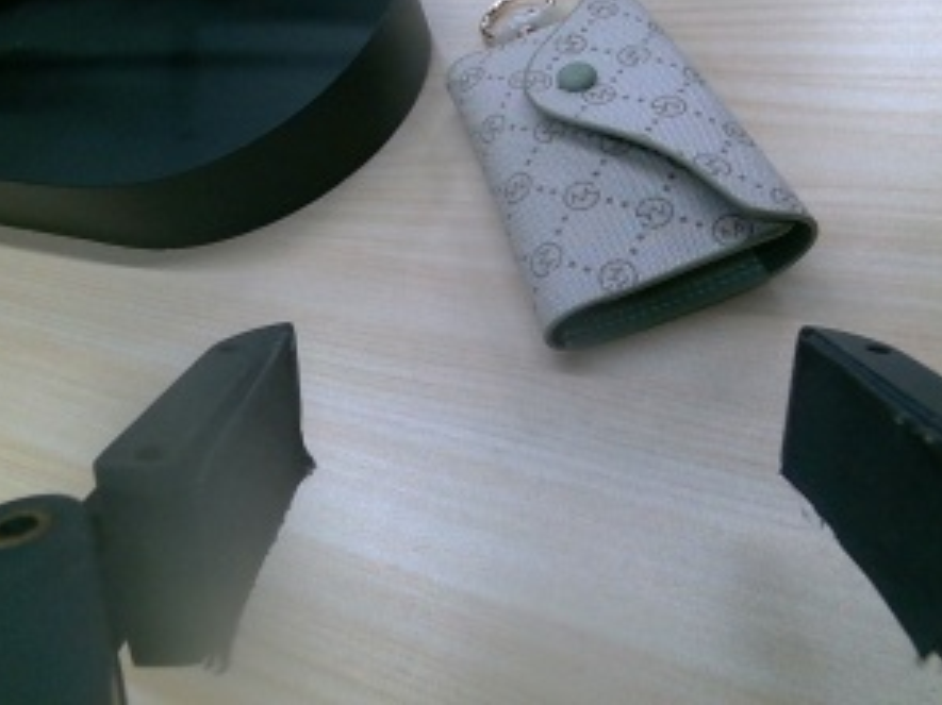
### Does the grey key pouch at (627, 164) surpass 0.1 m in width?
no

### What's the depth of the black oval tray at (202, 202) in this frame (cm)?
approximately 21 cm

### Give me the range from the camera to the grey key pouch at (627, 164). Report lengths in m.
approximately 0.17 m

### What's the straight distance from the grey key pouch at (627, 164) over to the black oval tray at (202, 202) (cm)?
approximately 12 cm

